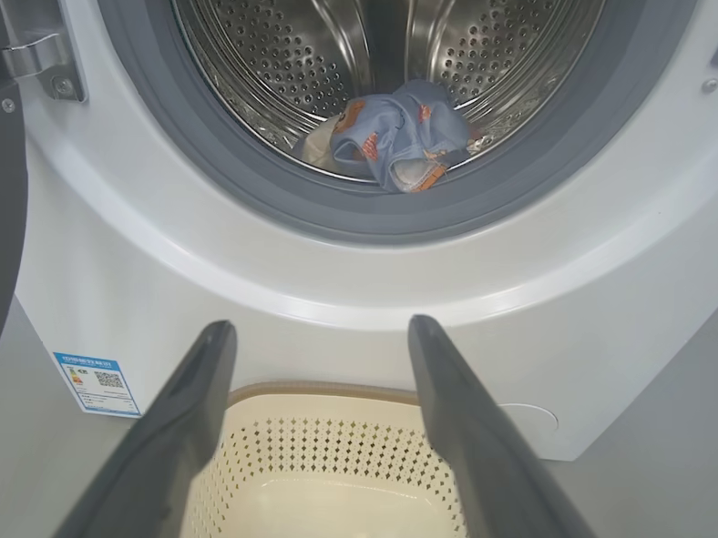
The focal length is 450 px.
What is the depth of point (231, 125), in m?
0.32
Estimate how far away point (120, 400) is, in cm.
47.9
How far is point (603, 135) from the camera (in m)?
0.27
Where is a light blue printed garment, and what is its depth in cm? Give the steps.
Position in the image: (401, 130)
Endpoints: (334, 162), (464, 119)
Span in the image = √((464 - 334)² + (162 - 119)²) = 137 px
Actual span ≈ 11.3 cm
Distance = focal length · actual span / span in the image = 450 · 11.3 / 137 = 37.1 cm
